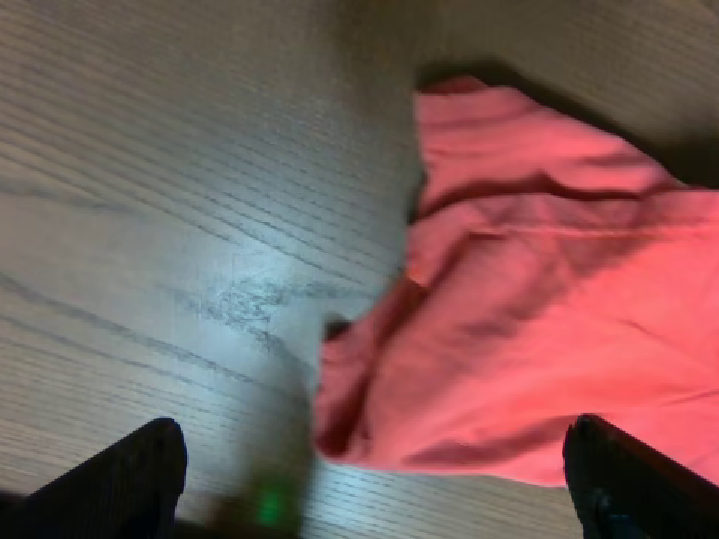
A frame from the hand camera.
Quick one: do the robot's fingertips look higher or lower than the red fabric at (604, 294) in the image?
lower
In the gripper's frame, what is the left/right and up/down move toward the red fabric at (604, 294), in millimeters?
right by 119; down by 50
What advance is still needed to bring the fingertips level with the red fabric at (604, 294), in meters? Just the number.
0.150
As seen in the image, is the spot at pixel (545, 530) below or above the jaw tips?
below
